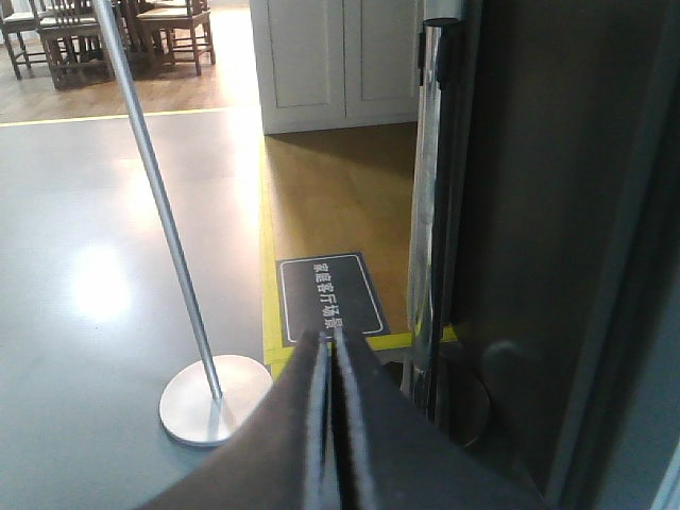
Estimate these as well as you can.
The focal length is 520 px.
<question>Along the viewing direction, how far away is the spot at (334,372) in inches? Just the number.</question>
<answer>4.1</answer>
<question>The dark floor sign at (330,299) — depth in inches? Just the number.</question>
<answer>65.6</answer>
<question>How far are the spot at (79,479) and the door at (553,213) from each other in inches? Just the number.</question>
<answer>43.7</answer>
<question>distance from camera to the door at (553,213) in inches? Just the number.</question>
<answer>32.4</answer>
